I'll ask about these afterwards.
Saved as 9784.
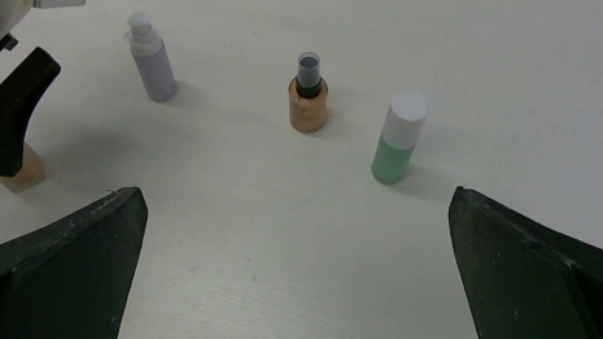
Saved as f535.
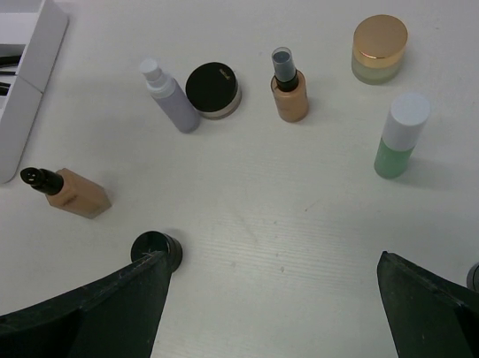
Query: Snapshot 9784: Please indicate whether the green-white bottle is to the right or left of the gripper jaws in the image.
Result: right
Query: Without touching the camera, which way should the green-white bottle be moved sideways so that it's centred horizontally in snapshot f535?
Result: left
